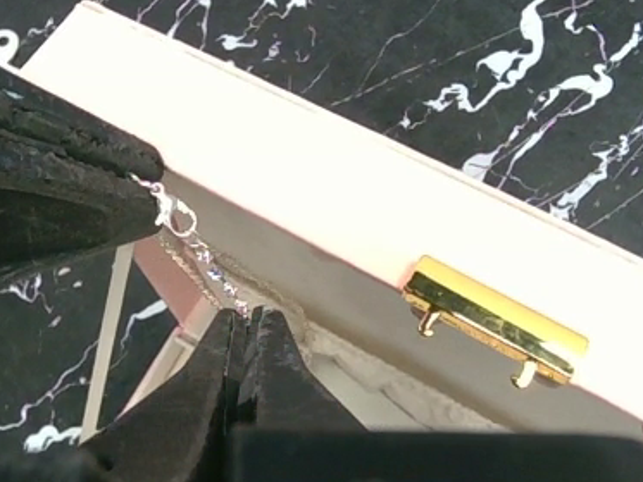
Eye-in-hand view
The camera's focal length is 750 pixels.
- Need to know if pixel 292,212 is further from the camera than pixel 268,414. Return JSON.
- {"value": true}
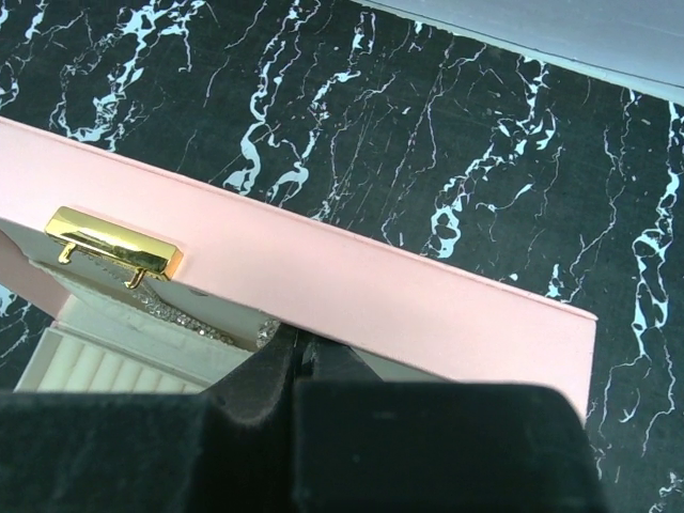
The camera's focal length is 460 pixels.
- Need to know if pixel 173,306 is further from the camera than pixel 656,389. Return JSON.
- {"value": false}
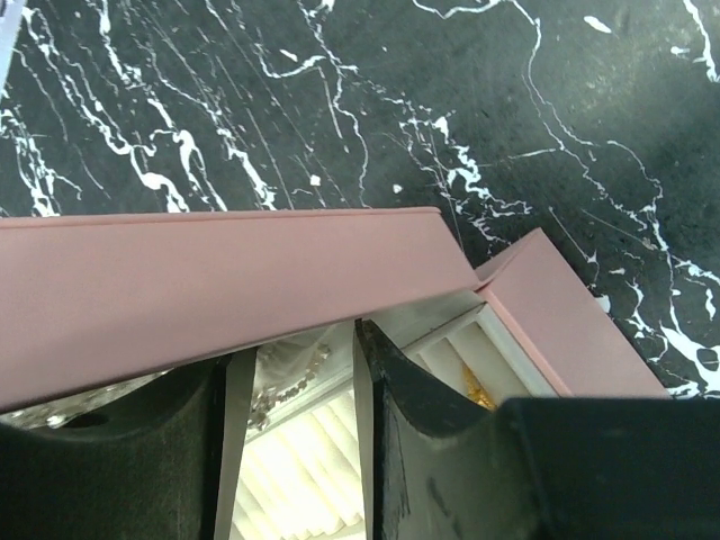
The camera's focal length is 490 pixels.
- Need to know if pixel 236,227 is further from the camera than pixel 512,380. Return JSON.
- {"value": false}
